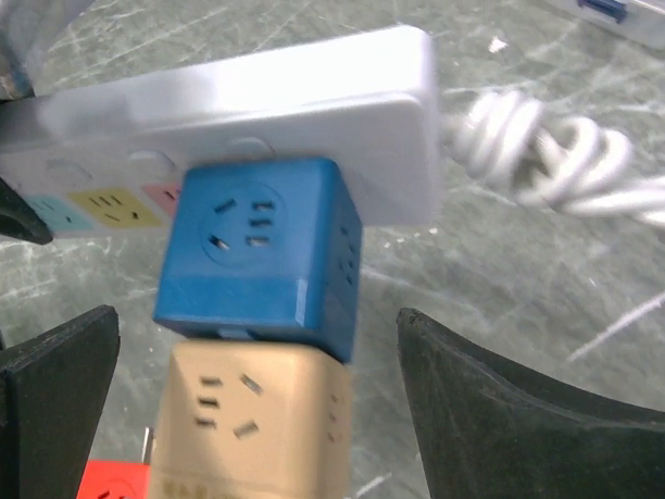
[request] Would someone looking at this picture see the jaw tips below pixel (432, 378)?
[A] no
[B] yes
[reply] [A]
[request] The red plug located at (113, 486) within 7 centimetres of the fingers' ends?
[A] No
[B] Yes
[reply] [A]
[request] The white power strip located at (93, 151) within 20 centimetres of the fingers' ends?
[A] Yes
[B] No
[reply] [A]
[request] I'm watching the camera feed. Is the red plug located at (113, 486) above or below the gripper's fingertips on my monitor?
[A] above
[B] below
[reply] [B]
